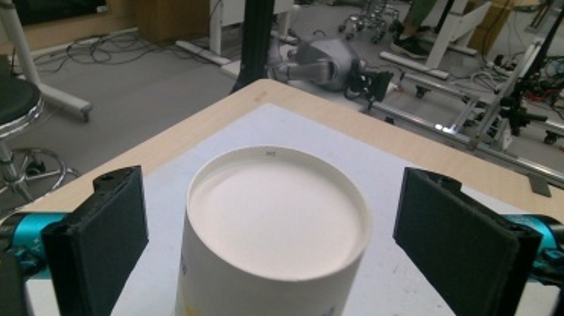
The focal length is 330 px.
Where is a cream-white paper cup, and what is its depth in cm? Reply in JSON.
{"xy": [278, 224], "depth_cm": 9.5}
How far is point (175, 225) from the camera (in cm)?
32.2
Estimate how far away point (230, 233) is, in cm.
9.1
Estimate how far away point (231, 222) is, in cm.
9.4
